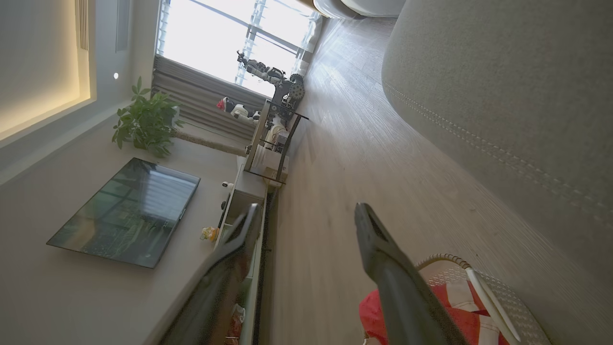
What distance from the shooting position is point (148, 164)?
100.95 inches

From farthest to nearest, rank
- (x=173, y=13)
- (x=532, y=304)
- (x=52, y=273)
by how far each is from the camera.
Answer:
1. (x=173, y=13)
2. (x=52, y=273)
3. (x=532, y=304)

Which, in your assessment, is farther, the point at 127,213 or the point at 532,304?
the point at 127,213

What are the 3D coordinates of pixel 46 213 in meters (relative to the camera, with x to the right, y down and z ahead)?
(-2.167, 0.351, 1.899)

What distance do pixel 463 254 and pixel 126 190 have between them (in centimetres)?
264.8

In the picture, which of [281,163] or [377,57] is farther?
[281,163]

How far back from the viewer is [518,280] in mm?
402

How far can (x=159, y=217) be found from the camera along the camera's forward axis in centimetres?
211.4

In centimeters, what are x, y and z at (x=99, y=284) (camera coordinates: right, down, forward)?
(-143.3, 79.0, 160.5)

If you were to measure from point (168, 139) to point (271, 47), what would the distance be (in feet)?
6.465

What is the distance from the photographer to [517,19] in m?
0.210

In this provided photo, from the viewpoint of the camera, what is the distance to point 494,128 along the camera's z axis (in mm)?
223

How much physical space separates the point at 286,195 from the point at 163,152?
165.1 centimetres

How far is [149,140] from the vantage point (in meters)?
2.818

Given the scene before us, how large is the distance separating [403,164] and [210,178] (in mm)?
2470

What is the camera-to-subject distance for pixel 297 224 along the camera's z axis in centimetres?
172.9

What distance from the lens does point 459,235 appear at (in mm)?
534

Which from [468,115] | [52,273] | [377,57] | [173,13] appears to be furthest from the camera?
[173,13]

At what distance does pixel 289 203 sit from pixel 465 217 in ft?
5.453

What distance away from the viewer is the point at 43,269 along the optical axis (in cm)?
155.8

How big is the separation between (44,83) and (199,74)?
1.680 meters

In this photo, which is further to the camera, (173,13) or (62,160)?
(173,13)

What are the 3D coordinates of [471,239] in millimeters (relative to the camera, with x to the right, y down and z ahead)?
(357, 148, 506)
